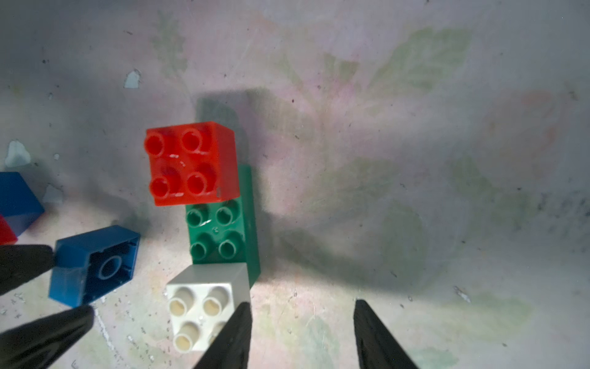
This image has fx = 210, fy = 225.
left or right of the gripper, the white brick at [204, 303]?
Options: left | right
left
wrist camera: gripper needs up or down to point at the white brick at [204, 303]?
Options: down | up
up
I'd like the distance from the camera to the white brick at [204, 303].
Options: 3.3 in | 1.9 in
3.3 in
